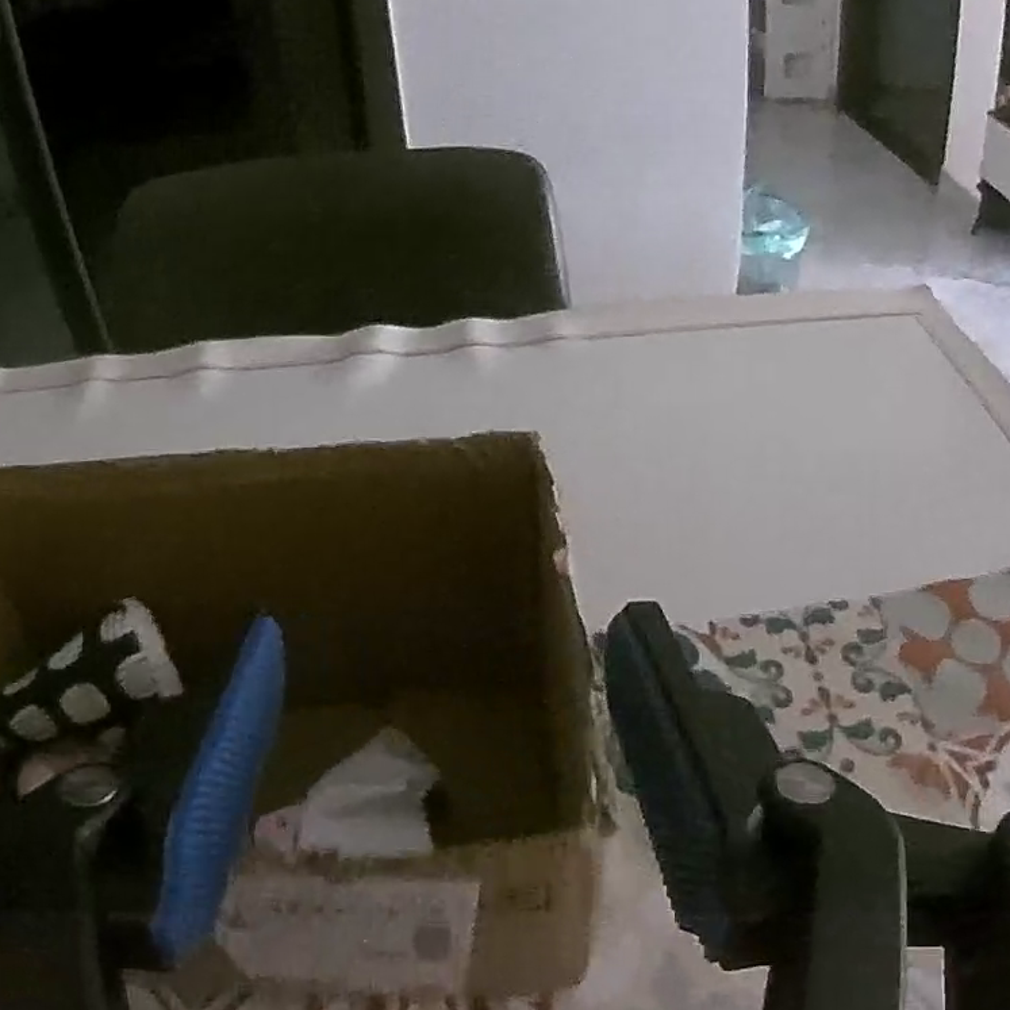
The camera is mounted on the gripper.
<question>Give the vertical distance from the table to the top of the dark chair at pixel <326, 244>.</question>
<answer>It reaches 9.5 centimeters.</answer>
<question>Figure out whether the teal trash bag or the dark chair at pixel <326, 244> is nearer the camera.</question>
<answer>Looks like the dark chair.</answer>
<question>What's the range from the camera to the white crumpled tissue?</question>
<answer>Approximately 27.9 centimeters.</answer>
